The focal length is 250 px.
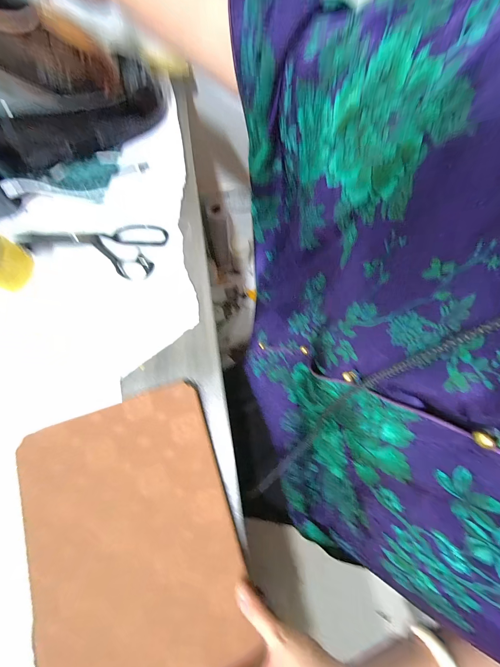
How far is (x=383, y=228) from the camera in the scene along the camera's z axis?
0.211 m

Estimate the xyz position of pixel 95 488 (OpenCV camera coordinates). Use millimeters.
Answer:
(-190, 190, 307)

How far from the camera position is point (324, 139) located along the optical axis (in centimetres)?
23.0

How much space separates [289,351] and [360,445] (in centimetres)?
16.7

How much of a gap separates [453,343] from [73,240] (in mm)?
492

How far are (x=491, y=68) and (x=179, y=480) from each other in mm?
436

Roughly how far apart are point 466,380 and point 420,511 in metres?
0.101

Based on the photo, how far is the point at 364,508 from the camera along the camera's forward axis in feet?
0.698

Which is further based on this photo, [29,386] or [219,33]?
[29,386]

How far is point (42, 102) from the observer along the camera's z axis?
36.1cm

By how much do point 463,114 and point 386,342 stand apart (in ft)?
0.492

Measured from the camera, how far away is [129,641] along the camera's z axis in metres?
0.272

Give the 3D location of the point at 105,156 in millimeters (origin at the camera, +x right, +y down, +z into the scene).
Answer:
(-247, -304, 430)

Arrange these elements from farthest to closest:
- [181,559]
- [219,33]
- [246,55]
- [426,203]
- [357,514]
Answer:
[219,33] > [181,559] > [246,55] > [357,514] > [426,203]

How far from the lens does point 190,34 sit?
328 millimetres

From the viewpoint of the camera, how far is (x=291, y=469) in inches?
14.76

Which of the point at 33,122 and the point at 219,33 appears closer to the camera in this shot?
the point at 219,33

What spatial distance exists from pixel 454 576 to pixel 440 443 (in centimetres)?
8.2

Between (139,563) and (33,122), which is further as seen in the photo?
(33,122)

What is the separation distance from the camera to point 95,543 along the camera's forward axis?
0.966 feet

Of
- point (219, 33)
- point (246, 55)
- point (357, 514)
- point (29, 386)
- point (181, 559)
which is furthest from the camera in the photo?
point (29, 386)

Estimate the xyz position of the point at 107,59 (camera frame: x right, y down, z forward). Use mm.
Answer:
(-217, -418, 381)

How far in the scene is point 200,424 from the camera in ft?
1.075
